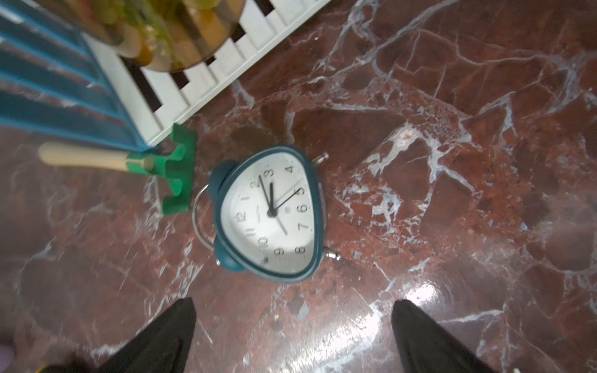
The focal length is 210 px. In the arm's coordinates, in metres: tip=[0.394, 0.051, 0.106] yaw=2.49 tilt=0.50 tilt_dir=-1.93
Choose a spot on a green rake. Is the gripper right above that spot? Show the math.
Green rake: pixel (176, 176)
Spot straight below the gripper: (303, 271)
Gap right in the picture ≈ -0.114 m
Gap up in the picture ≈ 0.061 m
Picture right, in the arm's axes = (cos(yaw), sin(yaw)) = (cos(2.49), sin(2.49)) = (-0.795, 0.606)
Picture up, in the arm's axes = (-sin(yaw), cos(yaw)) = (-0.606, -0.795)
Move = gap right * picture right + gap up * picture up = -0.114 * (-0.795, 0.606) + 0.061 * (-0.606, -0.795) = (0.054, -0.118) m
New position = tip + move = (0.394, 0.051) + (0.054, -0.118) = (0.448, -0.067) m
Length of the move = sqrt(0.054^2 + (-0.118)^2) = 0.130 m
Lined up (within 0.02 m)? 0.130 >= 0.02, so no
